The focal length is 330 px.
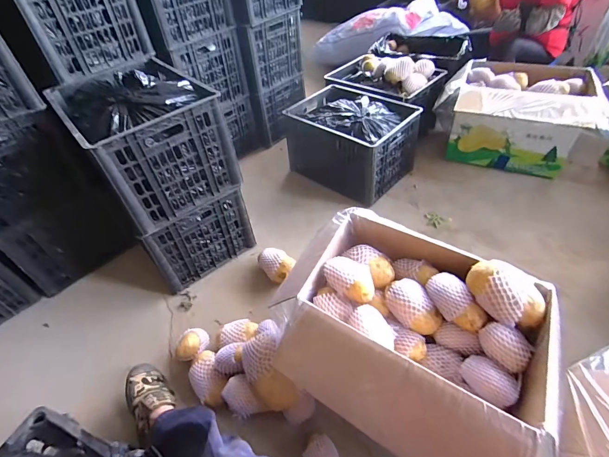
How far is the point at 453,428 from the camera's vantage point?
528 mm

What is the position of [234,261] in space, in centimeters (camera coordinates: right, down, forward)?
(-24.8, 11.6, 117.2)

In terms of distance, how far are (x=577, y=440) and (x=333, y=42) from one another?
215.1cm

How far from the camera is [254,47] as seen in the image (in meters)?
1.332

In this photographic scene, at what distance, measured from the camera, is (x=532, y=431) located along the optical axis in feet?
1.571

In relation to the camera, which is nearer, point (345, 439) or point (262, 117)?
point (345, 439)

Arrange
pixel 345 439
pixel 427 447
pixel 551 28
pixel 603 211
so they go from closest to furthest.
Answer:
pixel 427 447 → pixel 345 439 → pixel 603 211 → pixel 551 28

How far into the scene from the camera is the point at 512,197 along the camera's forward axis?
48.87 inches

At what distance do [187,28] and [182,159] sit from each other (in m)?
0.605

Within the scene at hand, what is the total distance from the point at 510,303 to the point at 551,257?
1.989ft

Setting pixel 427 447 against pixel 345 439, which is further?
pixel 345 439

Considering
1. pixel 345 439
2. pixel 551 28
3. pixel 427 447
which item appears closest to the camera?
pixel 427 447

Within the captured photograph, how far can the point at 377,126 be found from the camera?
3.959 feet

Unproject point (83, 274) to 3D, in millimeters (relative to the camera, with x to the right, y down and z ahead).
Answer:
(-785, 162, 1168)

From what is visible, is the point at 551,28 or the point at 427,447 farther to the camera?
the point at 551,28

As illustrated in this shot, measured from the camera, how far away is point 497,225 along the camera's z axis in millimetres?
1165

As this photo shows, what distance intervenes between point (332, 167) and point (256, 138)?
49.2cm

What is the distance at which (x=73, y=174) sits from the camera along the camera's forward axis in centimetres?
101.6

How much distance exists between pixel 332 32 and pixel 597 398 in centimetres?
218.6

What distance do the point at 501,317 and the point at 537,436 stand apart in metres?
0.204

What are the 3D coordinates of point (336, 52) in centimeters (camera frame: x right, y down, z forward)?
(20.2, -110.3, 206.4)

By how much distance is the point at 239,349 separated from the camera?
31.19 inches

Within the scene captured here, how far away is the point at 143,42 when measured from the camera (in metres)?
1.076
